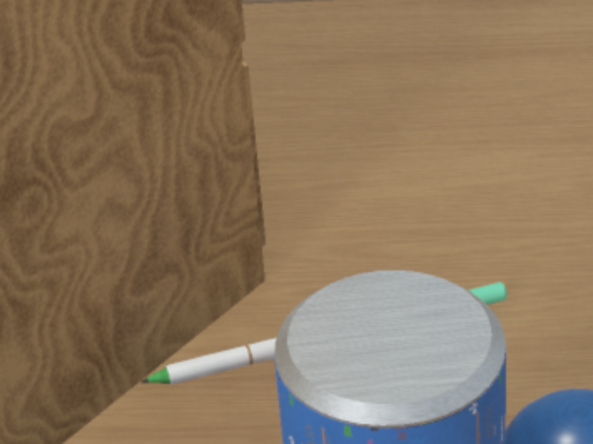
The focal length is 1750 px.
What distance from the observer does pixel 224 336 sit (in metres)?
0.688

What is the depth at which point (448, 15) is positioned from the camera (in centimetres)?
87.1

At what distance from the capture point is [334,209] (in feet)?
2.458

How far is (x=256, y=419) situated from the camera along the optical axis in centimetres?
64.9

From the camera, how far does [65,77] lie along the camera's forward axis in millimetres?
579

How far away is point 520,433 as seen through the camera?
22.20 inches
